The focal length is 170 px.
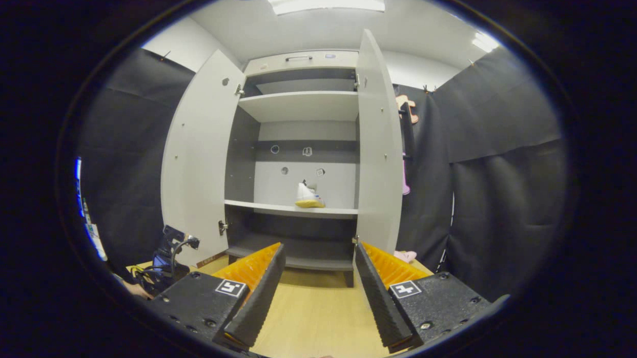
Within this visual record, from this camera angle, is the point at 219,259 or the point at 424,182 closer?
the point at 219,259

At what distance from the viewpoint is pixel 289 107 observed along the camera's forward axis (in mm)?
626

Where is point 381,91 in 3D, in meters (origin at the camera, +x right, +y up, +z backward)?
(0.117, 0.187, -0.249)

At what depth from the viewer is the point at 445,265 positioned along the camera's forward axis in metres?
0.792

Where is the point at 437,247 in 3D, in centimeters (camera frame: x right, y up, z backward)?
(86.3, -55.8, -84.8)

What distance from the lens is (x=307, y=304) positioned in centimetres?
36.4

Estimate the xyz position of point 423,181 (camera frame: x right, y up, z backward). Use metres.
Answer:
(0.676, -0.012, -0.906)

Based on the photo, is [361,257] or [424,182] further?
[424,182]

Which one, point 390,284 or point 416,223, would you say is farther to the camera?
point 416,223

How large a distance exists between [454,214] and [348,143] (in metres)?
0.924

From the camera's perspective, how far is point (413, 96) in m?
0.995

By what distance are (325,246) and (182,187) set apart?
56.6cm

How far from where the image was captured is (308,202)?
0.466 metres

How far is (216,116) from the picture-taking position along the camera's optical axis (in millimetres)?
431

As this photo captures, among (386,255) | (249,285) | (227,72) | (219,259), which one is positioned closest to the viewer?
(249,285)

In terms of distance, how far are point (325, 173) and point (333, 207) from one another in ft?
0.597

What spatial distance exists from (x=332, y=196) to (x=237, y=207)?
0.425m

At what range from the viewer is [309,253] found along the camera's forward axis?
544mm

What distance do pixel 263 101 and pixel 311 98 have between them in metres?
0.194

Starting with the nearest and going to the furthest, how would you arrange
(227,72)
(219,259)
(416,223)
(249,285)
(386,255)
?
(249,285)
(386,255)
(227,72)
(219,259)
(416,223)

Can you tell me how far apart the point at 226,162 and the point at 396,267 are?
0.605 metres

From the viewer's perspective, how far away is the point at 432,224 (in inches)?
34.25

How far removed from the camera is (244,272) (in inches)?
3.43
